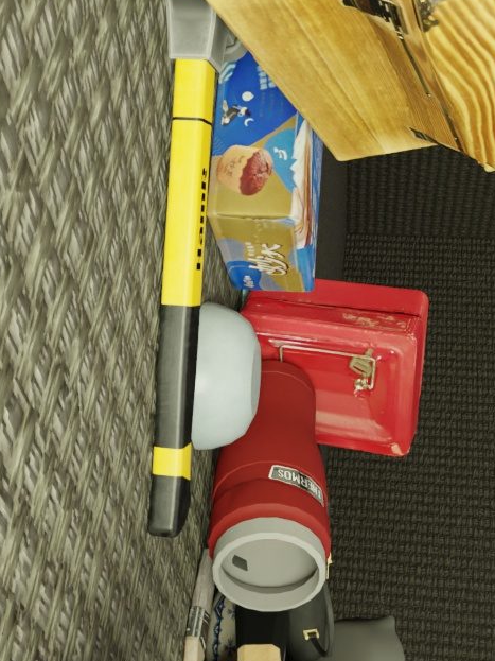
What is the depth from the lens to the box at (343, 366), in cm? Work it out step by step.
Opposite edges: (241, 310), (429, 310)
True size across the view ≈ 16.2 cm
Size in pixels = 429 − 241 = 188 px
Focal length ≈ 970 px
Distance = focal length × true size / size in pixels = 970 × 16.2 / 188 = 83.6 cm
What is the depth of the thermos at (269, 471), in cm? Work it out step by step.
Opposite edges: (286, 362), (263, 612)
True size across the view ≈ 19.0 cm
Size in pixels = √((286 − 263)² + (612 − 362)²) = 251 px
Distance = focal length × true size / size in pixels = 970 × 19.0 / 251 = 73.4 cm
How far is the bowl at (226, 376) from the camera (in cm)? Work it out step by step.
Opposite edges: (221, 304), (211, 449)
True size across the view ≈ 10.3 cm
Size in pixels = √((221 − 211)² + (449 − 304)²) = 145 px
Distance = focal length × true size / size in pixels = 970 × 10.3 / 145 = 68.9 cm
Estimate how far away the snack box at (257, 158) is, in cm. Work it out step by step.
Opposite edges: (251, 54), (236, 288)
True size across the view ≈ 18.1 cm
Size in pixels = √((251 − 236)² + (288 − 54)²) = 234 px
Distance = focal length × true size / size in pixels = 970 × 18.1 / 234 = 75.0 cm
